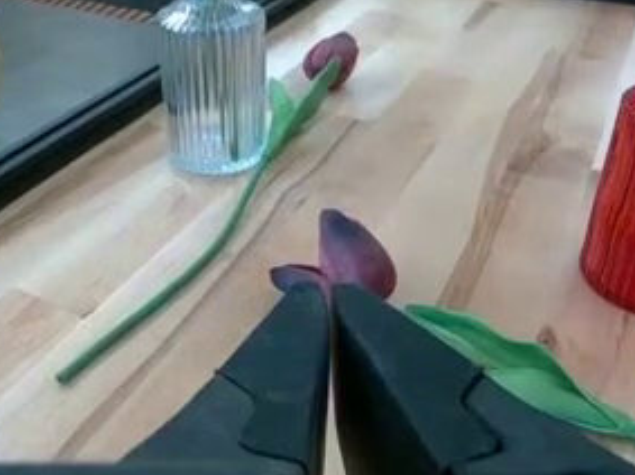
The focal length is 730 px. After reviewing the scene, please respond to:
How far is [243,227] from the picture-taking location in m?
0.374

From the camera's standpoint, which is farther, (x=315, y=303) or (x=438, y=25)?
(x=438, y=25)

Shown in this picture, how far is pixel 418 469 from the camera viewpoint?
0.219 ft

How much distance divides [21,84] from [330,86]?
234.4 cm

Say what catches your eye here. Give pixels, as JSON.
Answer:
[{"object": "clear ribbed vase", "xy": [209, 90]}]

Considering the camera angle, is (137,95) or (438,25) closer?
(137,95)

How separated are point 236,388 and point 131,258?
0.289 metres

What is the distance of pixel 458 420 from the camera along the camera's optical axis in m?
0.067

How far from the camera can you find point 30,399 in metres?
0.277

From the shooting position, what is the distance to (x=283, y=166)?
424 mm

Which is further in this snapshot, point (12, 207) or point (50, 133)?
point (50, 133)

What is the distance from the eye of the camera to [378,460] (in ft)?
0.263

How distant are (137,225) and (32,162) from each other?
81mm

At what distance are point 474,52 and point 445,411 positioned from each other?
21.25 inches

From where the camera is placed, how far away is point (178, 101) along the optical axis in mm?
395

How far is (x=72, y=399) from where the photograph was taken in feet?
0.912

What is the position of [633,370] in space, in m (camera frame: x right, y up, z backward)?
(0.125, -0.053, -0.302)

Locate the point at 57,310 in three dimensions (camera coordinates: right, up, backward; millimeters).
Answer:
(-116, -33, -318)
